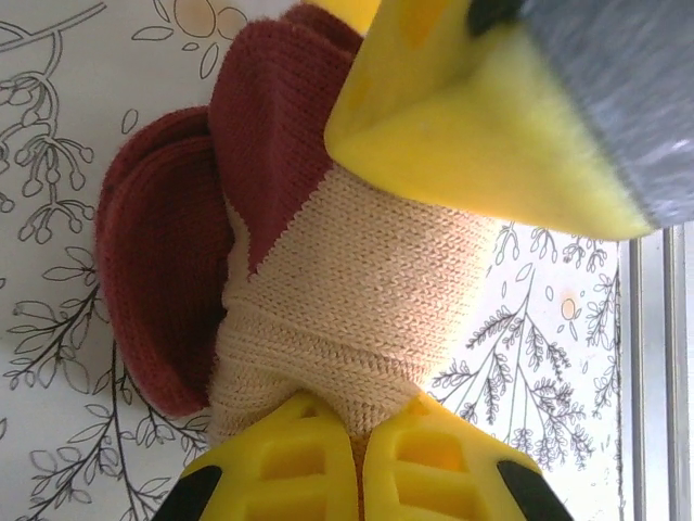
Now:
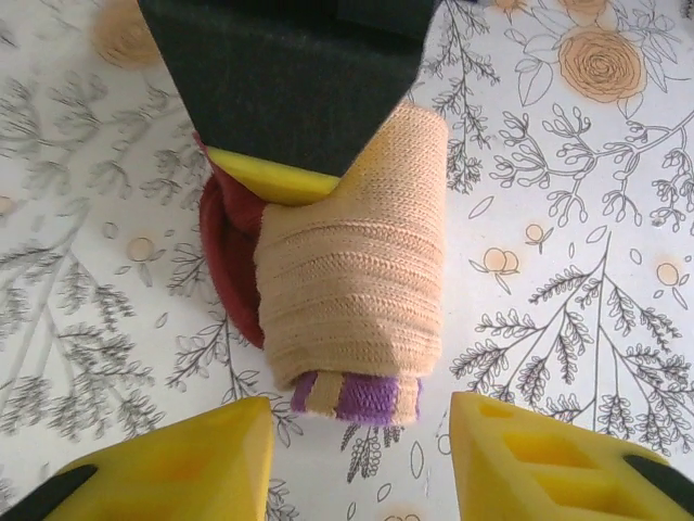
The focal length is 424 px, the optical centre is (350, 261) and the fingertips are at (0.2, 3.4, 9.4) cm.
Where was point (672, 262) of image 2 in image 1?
[572, 297]
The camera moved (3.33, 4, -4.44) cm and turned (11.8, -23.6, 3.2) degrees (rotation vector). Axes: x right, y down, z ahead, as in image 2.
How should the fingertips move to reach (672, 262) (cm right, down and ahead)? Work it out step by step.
In image 1: (572, 297)
Lens distortion: small
Without the rotation = (572, 297) rotated by (-11.8, 23.6, -3.2) degrees = (906, 400)
Parallax in x = 906 - 672 = 234 px
Pixels from centre = 906 - 350 = 556 px
Depth = (focal length · move right - pixels from centre · move ahead) / parallax = (424 · 3.33 - 556 · (-4.44)) / 234 = (1411.92 - (-2468.64)) / 234 = 3880.56 / 234 = 16.6 cm
Right of the camera ≈ 12.8 cm
Down from the camera ≈ 0.0 cm
From the fingertips = (right, down, depth) - fingertips = (12.8, 0.0, 16.6) - (0.2, 3.4, 9.4) = (12.6, -3.4, 7.2) cm
Is that point where the fingertips would close? no
